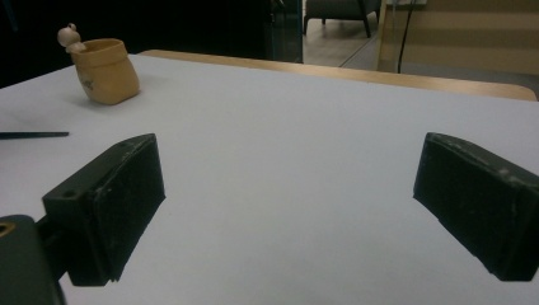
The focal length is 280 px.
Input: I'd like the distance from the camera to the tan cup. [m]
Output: 0.377 m
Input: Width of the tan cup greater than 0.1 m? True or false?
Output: false
